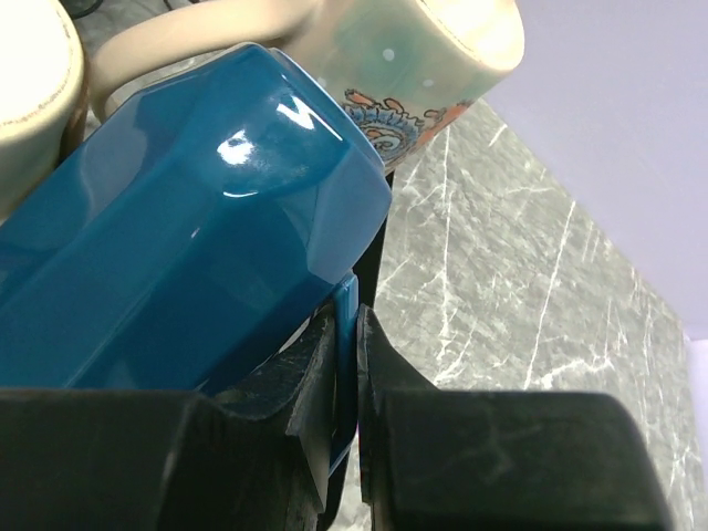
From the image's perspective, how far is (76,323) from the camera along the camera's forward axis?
0.09m

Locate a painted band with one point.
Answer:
(419, 68)

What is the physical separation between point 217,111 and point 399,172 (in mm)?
274

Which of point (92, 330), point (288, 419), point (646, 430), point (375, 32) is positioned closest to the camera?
point (288, 419)

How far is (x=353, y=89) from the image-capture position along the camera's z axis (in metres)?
0.12

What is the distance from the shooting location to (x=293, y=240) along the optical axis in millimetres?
99

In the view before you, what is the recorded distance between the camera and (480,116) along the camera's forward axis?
47.3 centimetres

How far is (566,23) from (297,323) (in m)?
0.44

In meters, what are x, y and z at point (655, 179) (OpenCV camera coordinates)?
(0.349, -0.100, 0.513)

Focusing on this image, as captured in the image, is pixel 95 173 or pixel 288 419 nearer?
pixel 288 419

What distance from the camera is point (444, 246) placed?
0.36 metres

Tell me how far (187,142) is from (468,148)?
383mm

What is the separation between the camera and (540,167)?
0.53m

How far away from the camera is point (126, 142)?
9.7 cm

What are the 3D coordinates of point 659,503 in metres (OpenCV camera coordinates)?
(0.021, 0.017, 0.031)

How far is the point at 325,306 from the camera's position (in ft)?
0.41

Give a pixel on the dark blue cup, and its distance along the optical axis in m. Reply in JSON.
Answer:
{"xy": [176, 254], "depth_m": 0.091}

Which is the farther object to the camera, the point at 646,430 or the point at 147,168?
the point at 646,430

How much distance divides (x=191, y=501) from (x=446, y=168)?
15.43 inches
